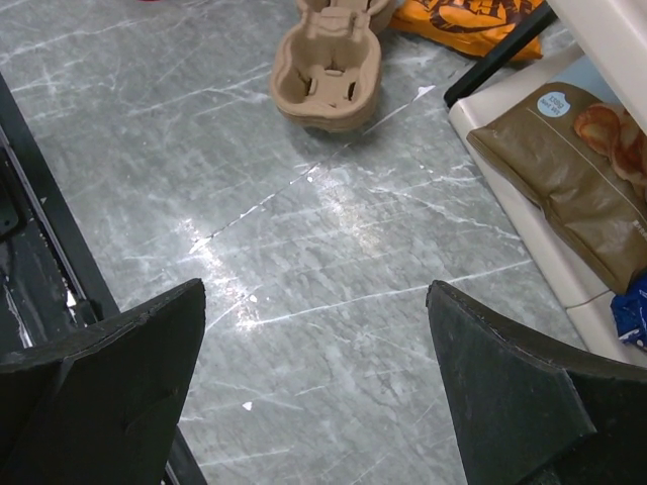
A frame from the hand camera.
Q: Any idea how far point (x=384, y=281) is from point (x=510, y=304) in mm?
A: 123
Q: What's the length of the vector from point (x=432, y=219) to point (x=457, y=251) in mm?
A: 41
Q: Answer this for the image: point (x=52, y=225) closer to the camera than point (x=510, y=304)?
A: no
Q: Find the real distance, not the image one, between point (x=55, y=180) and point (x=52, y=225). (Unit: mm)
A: 57
